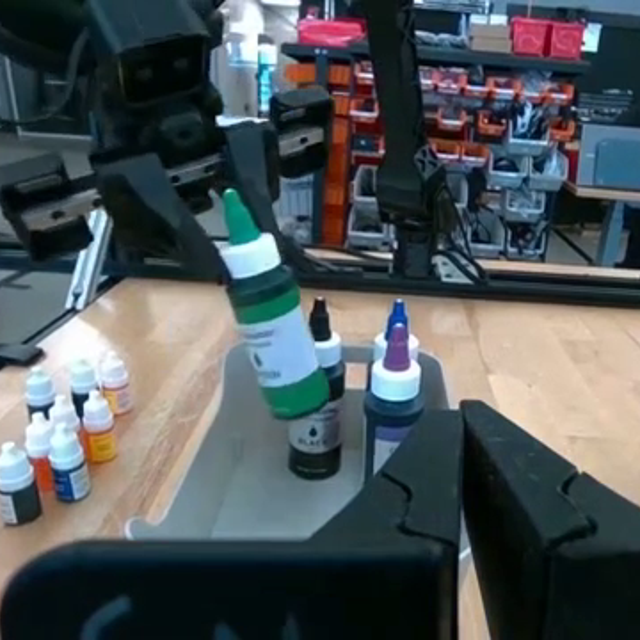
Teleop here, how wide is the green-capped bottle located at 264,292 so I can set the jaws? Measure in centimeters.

My estimate is 3.2 cm.

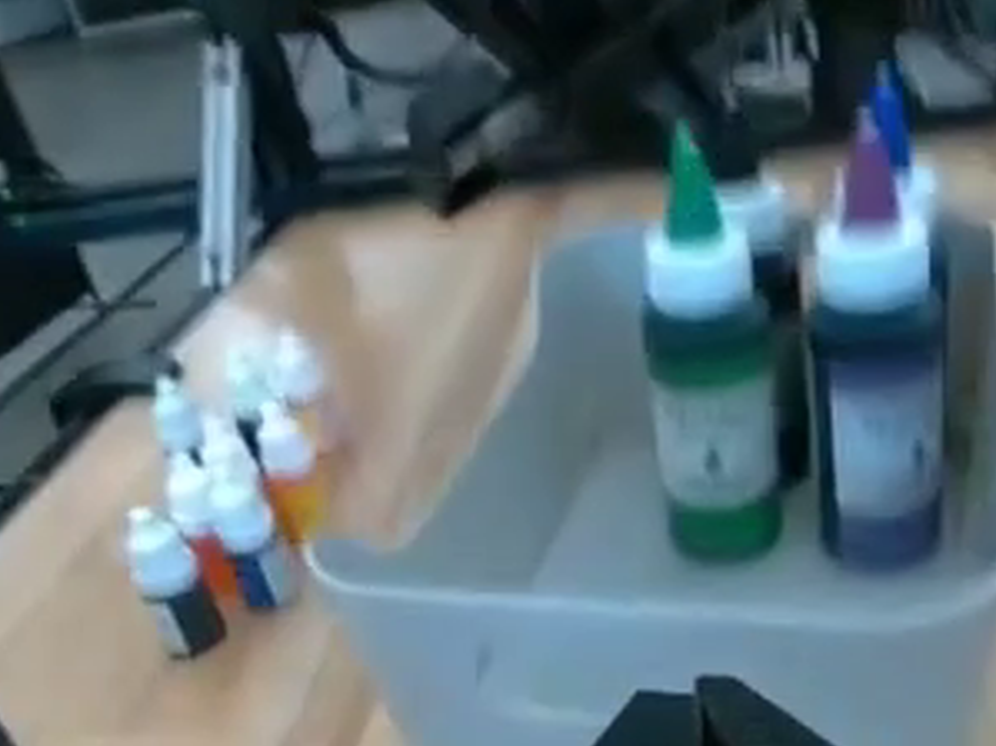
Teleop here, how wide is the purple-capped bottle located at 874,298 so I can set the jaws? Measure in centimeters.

My estimate is 3.1 cm.

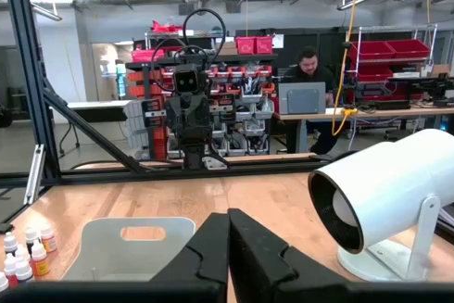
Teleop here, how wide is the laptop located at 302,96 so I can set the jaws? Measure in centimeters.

My estimate is 21.3 cm.

